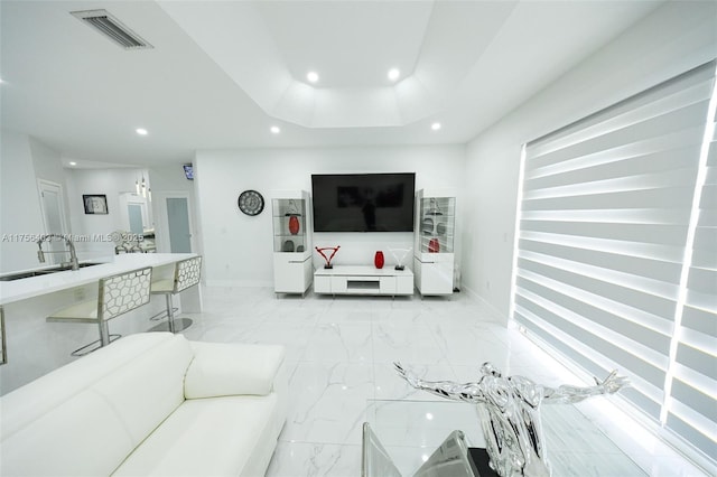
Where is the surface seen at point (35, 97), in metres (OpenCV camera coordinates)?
(-3.39, -1.48, 2.35)

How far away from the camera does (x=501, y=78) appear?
2.06m

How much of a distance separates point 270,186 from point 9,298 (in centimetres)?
316

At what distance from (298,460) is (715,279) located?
8.09 ft

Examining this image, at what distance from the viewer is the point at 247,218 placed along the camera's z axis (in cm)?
427

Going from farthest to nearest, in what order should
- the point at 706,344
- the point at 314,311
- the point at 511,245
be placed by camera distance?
1. the point at 314,311
2. the point at 511,245
3. the point at 706,344

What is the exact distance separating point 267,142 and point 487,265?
13.0 ft

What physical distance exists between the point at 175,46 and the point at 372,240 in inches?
128

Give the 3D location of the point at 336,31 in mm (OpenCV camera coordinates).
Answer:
(-201, -1900, 2061)

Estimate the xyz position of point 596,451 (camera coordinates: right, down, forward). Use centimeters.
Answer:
(109, 97, 102)

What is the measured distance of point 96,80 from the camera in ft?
6.76

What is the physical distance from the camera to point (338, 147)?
3984 millimetres

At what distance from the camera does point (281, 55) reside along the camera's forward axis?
7.84ft

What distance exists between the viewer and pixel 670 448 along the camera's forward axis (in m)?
1.33

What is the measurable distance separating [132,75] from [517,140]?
393 centimetres

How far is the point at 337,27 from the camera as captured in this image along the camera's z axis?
6.61 feet

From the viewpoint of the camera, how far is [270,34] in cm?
213

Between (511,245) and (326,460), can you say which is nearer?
(326,460)

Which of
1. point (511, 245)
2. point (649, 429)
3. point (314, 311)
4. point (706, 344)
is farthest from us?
point (314, 311)

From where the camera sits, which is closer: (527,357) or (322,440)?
(322,440)

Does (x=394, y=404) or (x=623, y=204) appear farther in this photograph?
(x=623, y=204)

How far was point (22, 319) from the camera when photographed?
158 centimetres

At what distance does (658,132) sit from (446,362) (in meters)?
2.24
